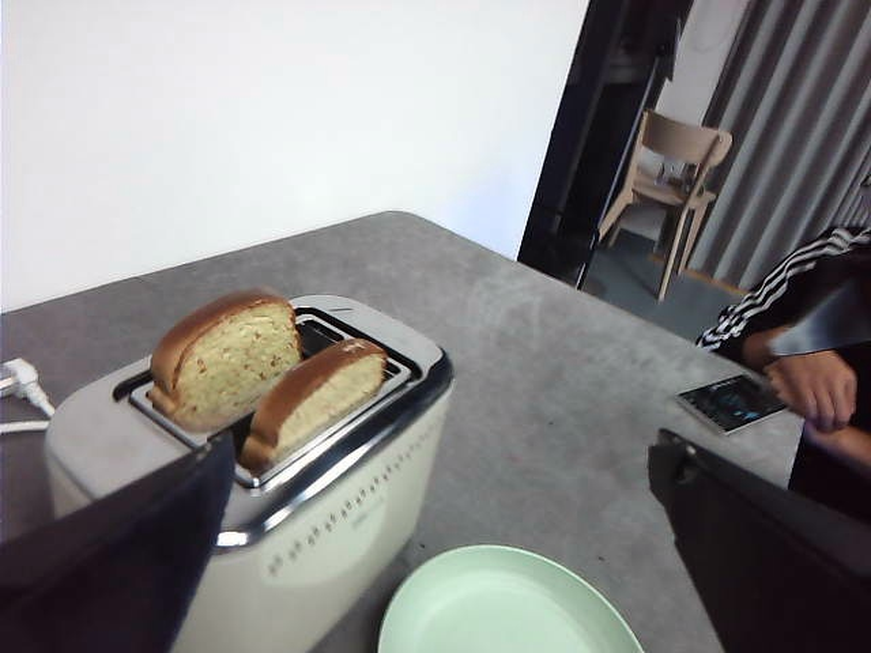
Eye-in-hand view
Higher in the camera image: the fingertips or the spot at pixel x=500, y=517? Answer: the fingertips
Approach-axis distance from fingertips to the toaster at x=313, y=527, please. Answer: 0.171m
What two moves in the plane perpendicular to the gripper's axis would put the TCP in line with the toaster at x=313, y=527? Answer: left 0.074m, down 0.155m
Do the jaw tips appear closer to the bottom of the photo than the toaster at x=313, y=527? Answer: no
